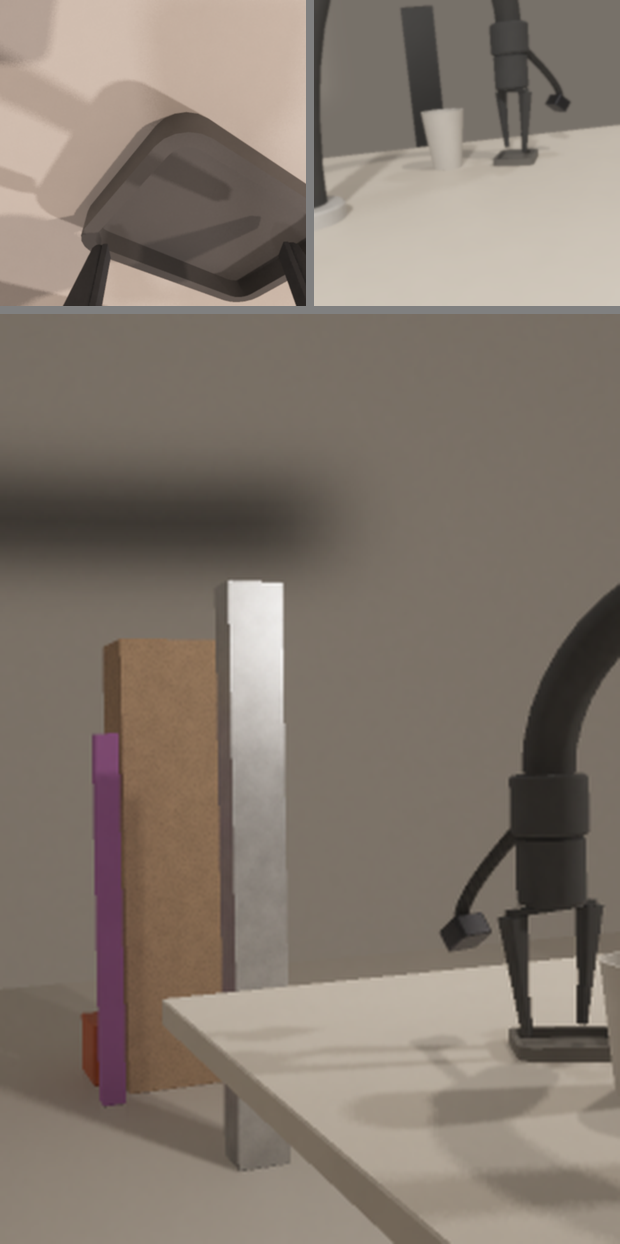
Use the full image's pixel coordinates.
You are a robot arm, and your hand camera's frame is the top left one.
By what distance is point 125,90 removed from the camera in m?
0.089

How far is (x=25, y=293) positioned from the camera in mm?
168

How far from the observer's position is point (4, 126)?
99 millimetres

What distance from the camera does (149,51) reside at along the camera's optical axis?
81mm

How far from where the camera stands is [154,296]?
0.168m

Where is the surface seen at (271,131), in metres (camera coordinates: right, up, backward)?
(0.041, 0.007, -0.096)

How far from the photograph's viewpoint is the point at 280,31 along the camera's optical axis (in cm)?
7.6

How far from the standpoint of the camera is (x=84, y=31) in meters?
0.079

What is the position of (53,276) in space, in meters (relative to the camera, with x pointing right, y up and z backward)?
(-0.052, -0.065, -0.156)

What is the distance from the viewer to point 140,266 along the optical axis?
127mm

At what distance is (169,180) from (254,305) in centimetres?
12.2
